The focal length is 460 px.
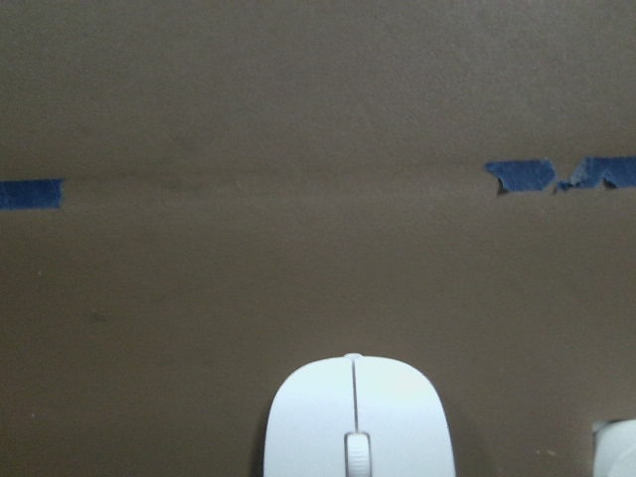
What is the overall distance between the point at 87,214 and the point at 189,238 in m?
0.037

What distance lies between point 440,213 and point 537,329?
5.0 cm

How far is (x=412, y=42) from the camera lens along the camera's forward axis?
5.96 inches

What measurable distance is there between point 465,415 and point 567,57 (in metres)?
0.122

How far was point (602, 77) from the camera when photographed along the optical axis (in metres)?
0.148

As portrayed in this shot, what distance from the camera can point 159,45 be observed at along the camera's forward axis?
15.6 centimetres

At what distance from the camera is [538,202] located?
151 millimetres

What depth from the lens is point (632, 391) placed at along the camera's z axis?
0.151 m

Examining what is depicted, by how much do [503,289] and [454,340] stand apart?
2.3 cm

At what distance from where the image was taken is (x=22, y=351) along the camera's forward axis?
0.163 m

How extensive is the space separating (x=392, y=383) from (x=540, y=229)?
69 mm

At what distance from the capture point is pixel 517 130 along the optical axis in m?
0.150

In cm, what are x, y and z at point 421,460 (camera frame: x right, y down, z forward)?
(3.0, 6.4, 13.5)

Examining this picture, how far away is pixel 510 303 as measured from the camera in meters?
0.152

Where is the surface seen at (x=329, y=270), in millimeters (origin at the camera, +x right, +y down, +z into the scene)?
(4, 10, 156)

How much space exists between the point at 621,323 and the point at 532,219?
0.147ft

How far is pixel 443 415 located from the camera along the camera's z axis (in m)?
0.139

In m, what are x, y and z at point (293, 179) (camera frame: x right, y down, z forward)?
(-0.008, -0.021, 0.155)
